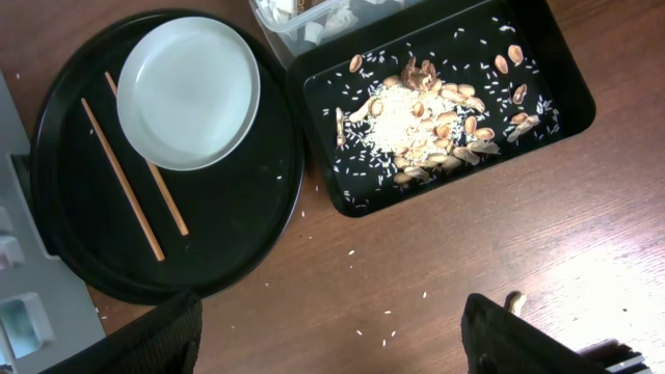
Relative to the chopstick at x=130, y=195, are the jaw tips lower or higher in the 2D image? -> Lower.
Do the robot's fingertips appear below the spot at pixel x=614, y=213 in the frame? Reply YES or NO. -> YES.
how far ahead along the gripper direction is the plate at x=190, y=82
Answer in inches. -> 14.4 in.
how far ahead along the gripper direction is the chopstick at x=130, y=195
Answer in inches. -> 12.1 in.
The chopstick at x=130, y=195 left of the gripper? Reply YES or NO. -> YES.
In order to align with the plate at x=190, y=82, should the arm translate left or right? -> Left.
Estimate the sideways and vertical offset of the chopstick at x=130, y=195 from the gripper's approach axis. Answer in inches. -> 10.0 in to the left, 4.6 in down.
